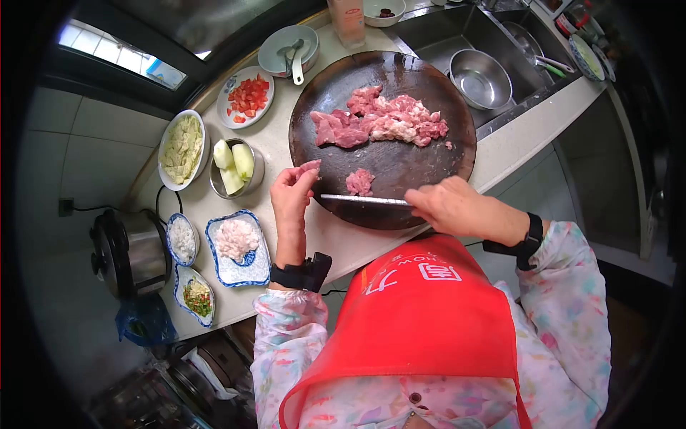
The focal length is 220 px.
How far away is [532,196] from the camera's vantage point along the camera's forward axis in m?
1.232

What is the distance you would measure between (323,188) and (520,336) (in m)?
0.390

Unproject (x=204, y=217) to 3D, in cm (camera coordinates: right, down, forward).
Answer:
(-40.5, 2.7, 52.1)

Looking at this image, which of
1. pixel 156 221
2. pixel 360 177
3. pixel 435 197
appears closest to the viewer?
pixel 435 197

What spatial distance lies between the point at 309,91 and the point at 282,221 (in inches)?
11.65

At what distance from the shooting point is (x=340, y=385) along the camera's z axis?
156 millimetres

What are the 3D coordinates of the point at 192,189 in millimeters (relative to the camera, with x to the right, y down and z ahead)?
(-461, -54, 526)

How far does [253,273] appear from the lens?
485mm

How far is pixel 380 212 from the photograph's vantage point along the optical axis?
1.325 feet

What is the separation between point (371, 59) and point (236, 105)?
1.156ft

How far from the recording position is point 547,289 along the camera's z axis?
187 mm

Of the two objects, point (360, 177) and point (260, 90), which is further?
point (260, 90)

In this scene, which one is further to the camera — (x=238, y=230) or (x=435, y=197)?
(x=238, y=230)

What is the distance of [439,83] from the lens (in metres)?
0.385

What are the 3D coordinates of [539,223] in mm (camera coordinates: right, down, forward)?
(247, 20, 202)

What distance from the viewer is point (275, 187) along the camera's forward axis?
1.092 ft

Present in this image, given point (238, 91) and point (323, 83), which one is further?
point (238, 91)

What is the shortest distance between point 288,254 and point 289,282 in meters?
0.041

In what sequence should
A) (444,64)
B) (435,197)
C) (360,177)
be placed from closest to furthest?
1. (435,197)
2. (360,177)
3. (444,64)

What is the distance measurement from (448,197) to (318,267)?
0.226 metres

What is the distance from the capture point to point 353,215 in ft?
1.367

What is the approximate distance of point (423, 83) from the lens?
0.388m

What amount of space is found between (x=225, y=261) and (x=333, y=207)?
33.5 cm
